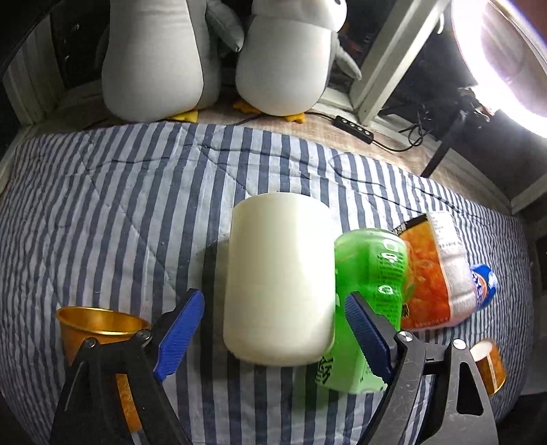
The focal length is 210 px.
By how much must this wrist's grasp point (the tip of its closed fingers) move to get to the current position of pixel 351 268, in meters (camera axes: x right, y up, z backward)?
(0.056, 0.010, -0.013)

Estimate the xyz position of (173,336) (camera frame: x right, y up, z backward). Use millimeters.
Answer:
(-42, -43, -73)

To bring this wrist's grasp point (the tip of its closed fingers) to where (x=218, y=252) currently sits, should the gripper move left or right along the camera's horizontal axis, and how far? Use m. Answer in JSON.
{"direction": "left", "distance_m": 0.048}

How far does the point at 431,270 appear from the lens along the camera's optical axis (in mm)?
137

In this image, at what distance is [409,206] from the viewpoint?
0.813 feet

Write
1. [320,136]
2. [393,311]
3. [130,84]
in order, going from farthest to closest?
[320,136] > [130,84] > [393,311]

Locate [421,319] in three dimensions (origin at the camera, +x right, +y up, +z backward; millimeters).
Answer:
(123, -72, -134)

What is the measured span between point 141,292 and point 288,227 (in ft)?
0.447

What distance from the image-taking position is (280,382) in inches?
5.70

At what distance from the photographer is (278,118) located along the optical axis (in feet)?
0.903

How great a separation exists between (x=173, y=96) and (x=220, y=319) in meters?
0.250

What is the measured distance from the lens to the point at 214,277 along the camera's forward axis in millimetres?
167

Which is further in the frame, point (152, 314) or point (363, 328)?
point (152, 314)

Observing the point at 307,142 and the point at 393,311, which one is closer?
the point at 393,311

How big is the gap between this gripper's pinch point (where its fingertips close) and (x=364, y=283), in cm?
6.3

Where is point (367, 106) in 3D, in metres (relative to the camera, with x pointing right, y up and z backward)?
(0.166, 0.226, -0.299)

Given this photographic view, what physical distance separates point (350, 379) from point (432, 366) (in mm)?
72

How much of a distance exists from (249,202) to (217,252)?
67 mm

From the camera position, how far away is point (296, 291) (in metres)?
0.107

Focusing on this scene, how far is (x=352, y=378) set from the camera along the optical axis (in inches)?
4.24

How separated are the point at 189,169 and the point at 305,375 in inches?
8.87

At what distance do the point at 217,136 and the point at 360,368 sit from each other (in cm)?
25.8

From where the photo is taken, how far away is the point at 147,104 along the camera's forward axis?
18.8 cm

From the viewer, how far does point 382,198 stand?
0.242 meters

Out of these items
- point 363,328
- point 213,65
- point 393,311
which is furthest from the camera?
point 213,65

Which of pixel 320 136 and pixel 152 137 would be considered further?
pixel 320 136

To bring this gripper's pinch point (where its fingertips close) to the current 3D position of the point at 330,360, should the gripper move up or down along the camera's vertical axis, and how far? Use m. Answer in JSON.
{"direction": "down", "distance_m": 0.056}
